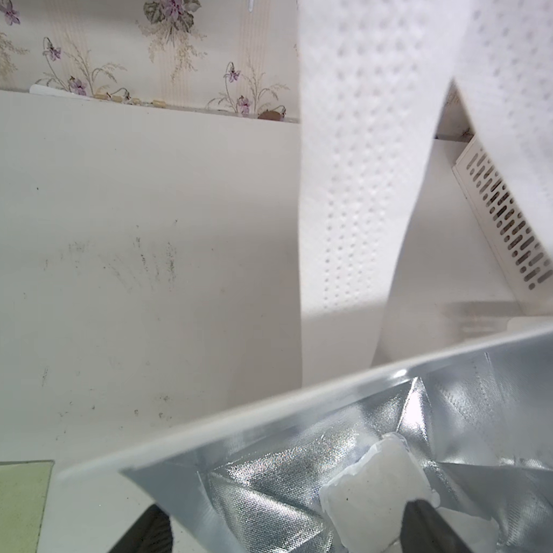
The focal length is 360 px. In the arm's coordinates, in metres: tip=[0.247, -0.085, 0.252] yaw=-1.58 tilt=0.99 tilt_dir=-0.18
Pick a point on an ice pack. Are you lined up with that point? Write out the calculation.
Ice pack: pixel (373, 498)
Where the gripper would land if it went straight down: (221, 523)
Gap right in the image ≈ 0.127 m
Gap up in the image ≈ 0.016 m
Image right, in the arm's axes = (cos(yaw), sin(yaw)) = (cos(-1.58), sin(-1.58)) = (-0.009, -1.000)
Image up, in the arm's axes = (-sin(yaw), cos(yaw)) = (1.000, -0.009)
Move = gap right × image right + gap up × image up = 0.127 × (-0.009, -1.000) + 0.016 × (1.000, -0.009) = (0.015, -0.127) m
New position = tip + move = (0.247, -0.085) + (0.015, -0.127) = (0.262, -0.212) m
Distance to move = √(0.015² + (-0.127)²) = 0.128 m
Lined up (within 0.02 m)? 0.128 ≥ 0.02, so no
